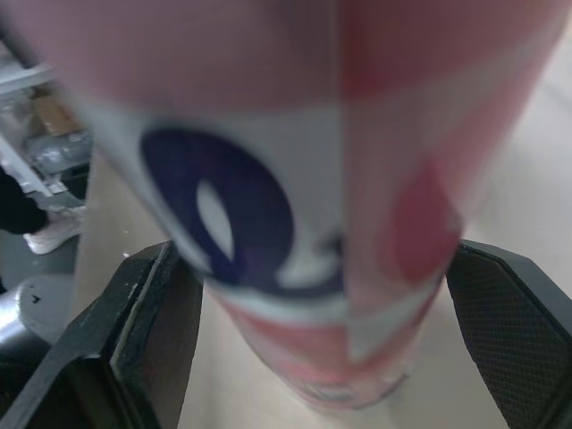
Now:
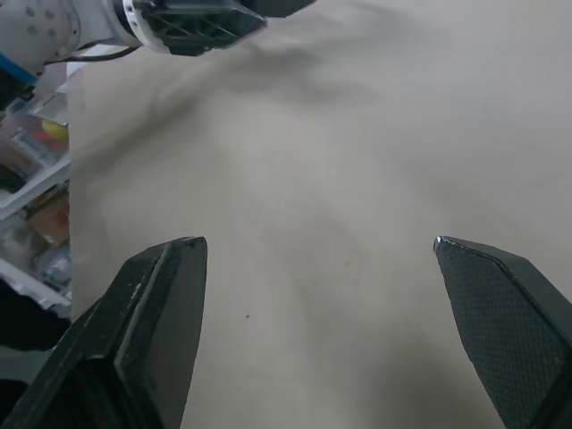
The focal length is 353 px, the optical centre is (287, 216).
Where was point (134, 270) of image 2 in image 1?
on the gripper
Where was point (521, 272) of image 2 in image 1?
on the gripper
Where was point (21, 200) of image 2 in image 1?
[32, 79]
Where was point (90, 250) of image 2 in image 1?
[106, 199]
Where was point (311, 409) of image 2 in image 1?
out of view
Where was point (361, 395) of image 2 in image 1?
out of view
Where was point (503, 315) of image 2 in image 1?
on the gripper
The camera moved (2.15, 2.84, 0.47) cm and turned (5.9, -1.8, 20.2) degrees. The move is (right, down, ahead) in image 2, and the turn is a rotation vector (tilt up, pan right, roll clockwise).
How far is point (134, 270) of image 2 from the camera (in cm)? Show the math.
Match in image 1: it moves with the camera, so can't triangulate
Depth by eye: about 7.0 cm
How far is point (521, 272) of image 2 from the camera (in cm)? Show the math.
Match in image 1: it moves with the camera, so can't triangulate
Depth by eye: about 7.0 cm
